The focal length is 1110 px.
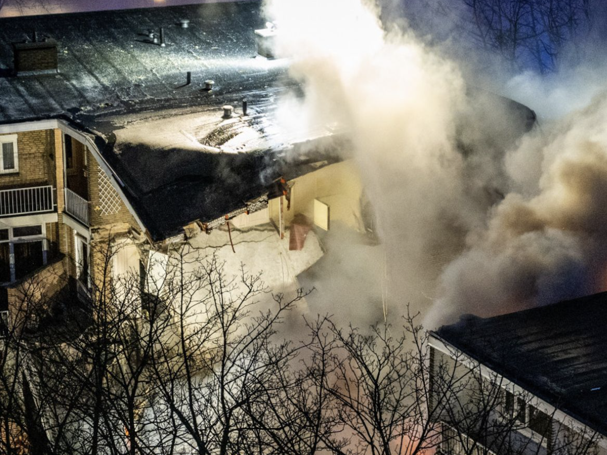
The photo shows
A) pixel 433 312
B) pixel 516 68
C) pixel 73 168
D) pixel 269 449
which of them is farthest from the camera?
pixel 516 68

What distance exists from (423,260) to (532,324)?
6420 millimetres

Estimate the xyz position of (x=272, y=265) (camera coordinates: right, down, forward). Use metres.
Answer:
(-0.68, 0.85, 24.80)

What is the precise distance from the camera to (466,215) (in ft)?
81.7

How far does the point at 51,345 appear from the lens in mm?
18201

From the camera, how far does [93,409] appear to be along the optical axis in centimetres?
1711

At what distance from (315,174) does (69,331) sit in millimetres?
6461

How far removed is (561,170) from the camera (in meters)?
24.0

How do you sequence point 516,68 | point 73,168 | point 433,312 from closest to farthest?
point 433,312
point 73,168
point 516,68

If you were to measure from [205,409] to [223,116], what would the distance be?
30.3 ft

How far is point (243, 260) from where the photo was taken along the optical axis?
24.5 meters

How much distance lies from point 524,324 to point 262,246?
7.87 meters

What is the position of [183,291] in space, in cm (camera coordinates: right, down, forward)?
(-217, 116, 2049)

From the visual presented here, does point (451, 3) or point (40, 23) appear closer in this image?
point (40, 23)

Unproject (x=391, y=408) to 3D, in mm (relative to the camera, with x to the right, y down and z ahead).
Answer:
(1339, 2771, 16915)

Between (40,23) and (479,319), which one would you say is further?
(40,23)

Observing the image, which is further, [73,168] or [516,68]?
[516,68]

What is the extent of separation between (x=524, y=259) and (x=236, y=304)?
20.5ft

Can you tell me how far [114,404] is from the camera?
53.1 ft

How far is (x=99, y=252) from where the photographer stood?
25283 mm

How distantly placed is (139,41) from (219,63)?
7.21 ft

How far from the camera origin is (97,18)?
30518 millimetres

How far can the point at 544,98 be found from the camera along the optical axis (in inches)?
1432
